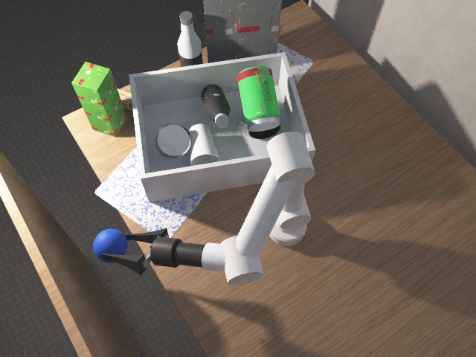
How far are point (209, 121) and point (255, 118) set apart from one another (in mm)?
210

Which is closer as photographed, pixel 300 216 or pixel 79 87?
pixel 300 216

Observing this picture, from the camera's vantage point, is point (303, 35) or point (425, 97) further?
point (303, 35)

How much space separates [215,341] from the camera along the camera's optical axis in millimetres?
1048

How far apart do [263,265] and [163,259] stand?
0.264 m

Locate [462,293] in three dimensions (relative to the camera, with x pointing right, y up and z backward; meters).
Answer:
(0.497, -0.255, -1.098)

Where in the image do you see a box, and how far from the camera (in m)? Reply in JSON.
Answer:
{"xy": [100, 98], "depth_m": 1.147}

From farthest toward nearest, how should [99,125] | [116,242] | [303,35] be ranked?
[303,35], [99,125], [116,242]

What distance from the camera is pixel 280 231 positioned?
1129 millimetres

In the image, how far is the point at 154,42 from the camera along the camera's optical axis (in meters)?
2.558

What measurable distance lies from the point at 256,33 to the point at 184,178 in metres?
0.428

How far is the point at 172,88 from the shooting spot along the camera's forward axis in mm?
1298

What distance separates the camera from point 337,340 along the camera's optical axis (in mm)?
1050

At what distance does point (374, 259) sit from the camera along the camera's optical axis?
1.135 metres

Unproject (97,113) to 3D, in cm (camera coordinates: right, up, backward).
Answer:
(-34.3, 15.9, -121.2)

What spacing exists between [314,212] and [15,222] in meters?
0.665

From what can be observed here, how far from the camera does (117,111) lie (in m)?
1.253

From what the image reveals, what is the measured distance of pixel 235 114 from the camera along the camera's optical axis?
1.322 m
